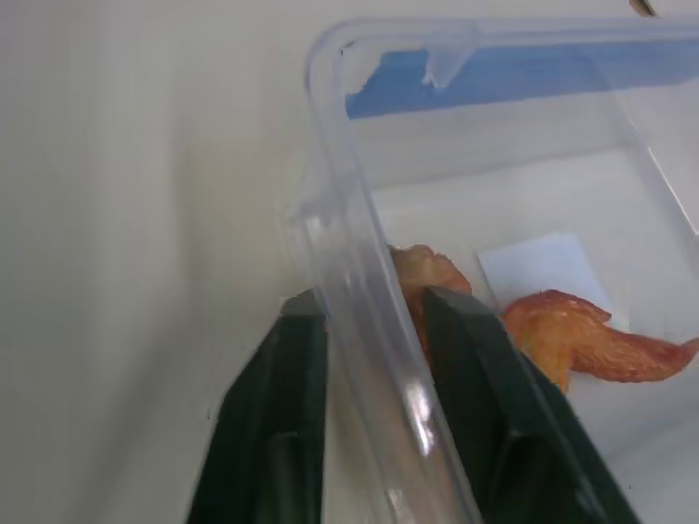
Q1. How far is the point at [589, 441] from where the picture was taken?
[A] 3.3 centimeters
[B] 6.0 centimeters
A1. B

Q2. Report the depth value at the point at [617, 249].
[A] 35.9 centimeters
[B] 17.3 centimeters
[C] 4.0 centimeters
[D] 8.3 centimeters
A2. B

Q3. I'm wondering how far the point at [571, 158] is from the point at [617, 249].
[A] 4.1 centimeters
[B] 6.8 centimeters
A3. A

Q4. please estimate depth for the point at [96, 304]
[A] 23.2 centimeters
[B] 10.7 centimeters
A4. B

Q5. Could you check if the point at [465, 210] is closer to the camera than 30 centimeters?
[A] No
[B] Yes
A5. B

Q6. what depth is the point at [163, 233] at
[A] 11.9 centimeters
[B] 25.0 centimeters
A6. A

